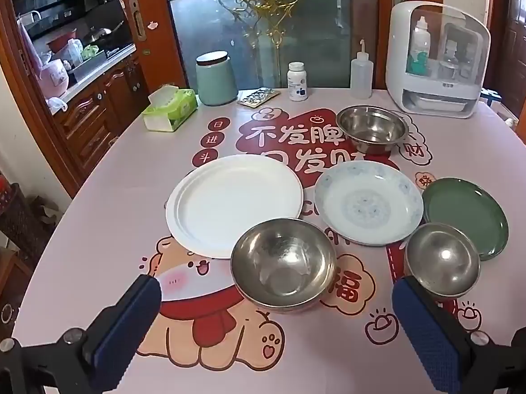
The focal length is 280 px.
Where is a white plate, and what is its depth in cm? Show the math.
Pixel: (231, 194)
Edges: (173, 236), (289, 167)
Span in the image = √((289 − 173)² + (236 − 167)²) = 135 px
Actual span ≈ 23.1 cm
Depth = focal length × actual span / span in the image = 280 × 23.1 / 135 = 47.9 cm
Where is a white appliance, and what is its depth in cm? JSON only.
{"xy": [438, 85], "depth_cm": 54.2}
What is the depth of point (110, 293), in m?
0.36
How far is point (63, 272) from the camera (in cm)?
38.5
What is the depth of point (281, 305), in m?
0.27
